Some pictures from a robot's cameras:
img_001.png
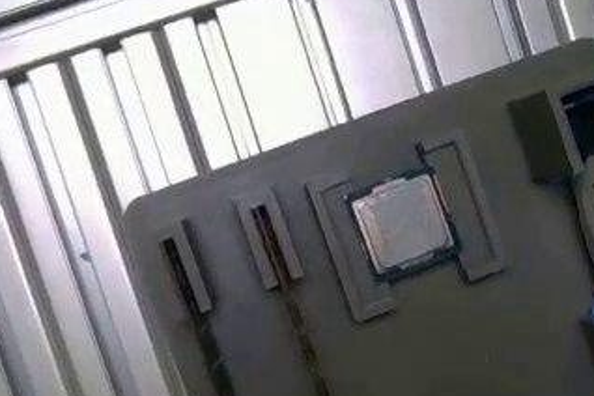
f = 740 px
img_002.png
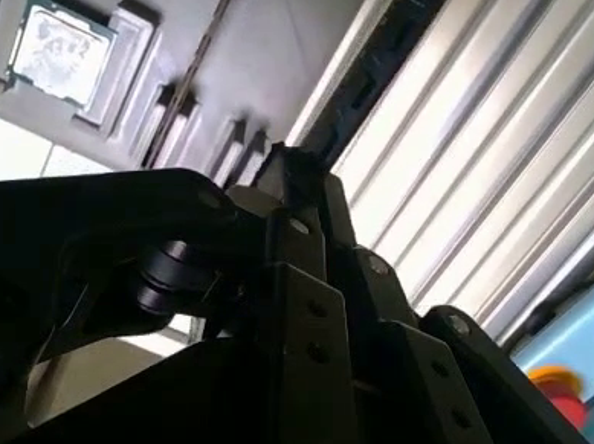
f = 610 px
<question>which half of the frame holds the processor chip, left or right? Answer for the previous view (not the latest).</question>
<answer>right</answer>
